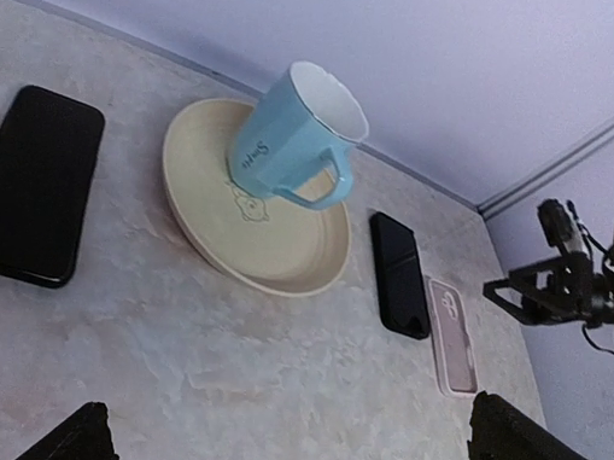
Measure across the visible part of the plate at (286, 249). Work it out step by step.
Actual span ≈ 18.8 cm
Edges: (172, 122), (326, 286)
Span in the image = √((326 − 172)² + (286 − 122)²) = 225 px
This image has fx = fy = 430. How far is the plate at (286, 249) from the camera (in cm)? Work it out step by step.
Depth = focal length × actual span ÷ span in the image = 430 × 18.8 ÷ 225 = 35.9 cm
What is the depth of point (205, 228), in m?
0.33
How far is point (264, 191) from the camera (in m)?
0.37
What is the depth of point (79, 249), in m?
0.25
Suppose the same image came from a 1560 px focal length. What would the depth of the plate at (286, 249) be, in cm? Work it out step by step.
Depth = focal length × actual span ÷ span in the image = 1560 × 18.8 ÷ 225 = 130.3 cm
